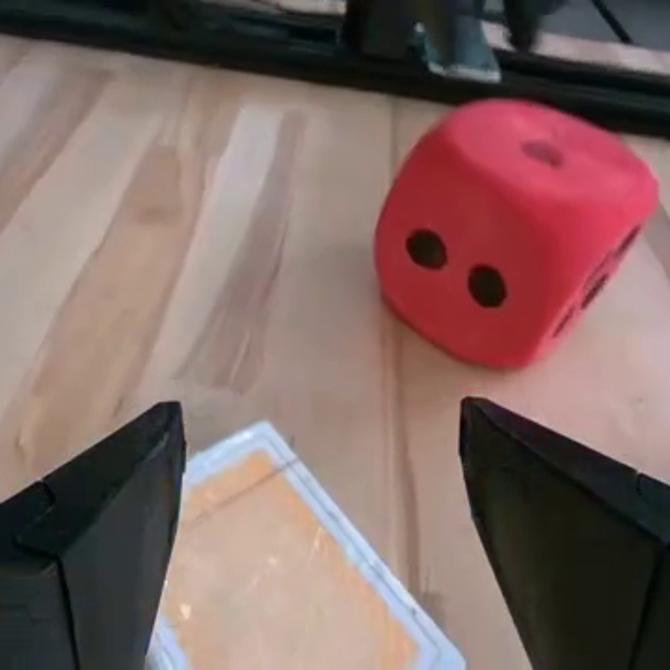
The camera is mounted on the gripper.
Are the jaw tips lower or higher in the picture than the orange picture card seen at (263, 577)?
higher
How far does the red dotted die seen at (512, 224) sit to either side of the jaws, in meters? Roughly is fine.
right by 0.07 m
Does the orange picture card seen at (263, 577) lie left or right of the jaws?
left
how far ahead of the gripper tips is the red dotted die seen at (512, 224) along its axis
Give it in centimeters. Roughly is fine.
11 cm
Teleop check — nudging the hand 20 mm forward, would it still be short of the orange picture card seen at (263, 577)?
yes
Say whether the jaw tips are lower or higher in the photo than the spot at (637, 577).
higher
